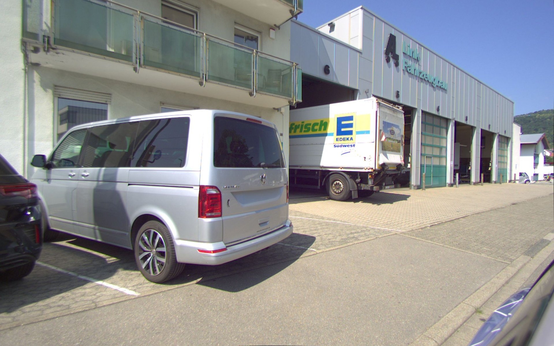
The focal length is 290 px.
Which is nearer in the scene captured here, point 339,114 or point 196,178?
point 196,178

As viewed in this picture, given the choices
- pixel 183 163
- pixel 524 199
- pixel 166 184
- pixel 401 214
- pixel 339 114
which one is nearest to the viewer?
pixel 183 163

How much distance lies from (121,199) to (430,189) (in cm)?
1787

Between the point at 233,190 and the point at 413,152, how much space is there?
55.3 feet

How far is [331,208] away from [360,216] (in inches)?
52.5

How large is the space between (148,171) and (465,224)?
24.9ft

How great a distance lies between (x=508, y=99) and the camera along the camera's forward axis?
29.3 m

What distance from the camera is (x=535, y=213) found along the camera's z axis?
9767 millimetres

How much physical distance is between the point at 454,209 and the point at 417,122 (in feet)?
28.6

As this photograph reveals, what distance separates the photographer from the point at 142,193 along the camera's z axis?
130 inches

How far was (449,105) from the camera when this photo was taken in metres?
19.9

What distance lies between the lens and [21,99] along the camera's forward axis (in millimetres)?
5788

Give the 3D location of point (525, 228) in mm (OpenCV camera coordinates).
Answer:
(6361, 1426, 7215)

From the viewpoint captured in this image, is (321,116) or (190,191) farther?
(321,116)

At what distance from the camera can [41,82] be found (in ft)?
19.5

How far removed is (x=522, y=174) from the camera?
3320 cm

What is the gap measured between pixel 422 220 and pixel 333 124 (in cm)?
481

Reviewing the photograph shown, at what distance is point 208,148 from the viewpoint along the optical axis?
2.93 metres

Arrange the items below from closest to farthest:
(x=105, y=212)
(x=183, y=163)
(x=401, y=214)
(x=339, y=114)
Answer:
1. (x=183, y=163)
2. (x=105, y=212)
3. (x=401, y=214)
4. (x=339, y=114)

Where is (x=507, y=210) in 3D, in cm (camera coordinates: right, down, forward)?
(813, 138, 996)

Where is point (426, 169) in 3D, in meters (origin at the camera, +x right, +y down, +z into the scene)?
(9.85, -0.04, 18.38)

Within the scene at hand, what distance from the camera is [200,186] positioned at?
9.50 feet
